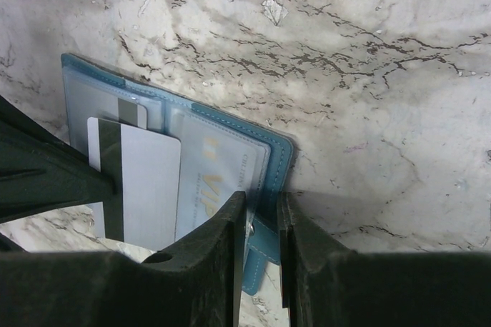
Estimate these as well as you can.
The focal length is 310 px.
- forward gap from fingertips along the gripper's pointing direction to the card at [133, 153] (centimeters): 3
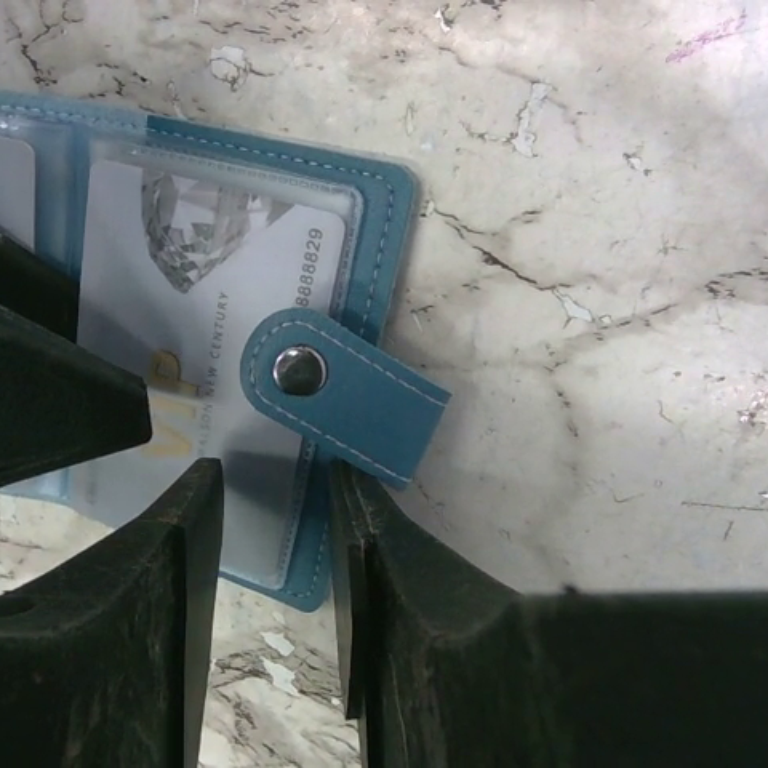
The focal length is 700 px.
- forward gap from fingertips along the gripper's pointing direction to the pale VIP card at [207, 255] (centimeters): 3
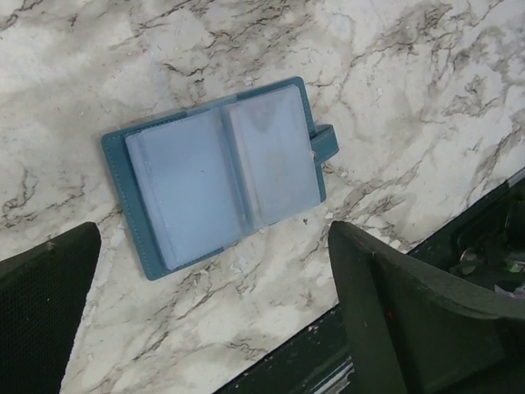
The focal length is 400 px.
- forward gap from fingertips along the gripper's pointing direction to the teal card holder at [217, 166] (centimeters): 10
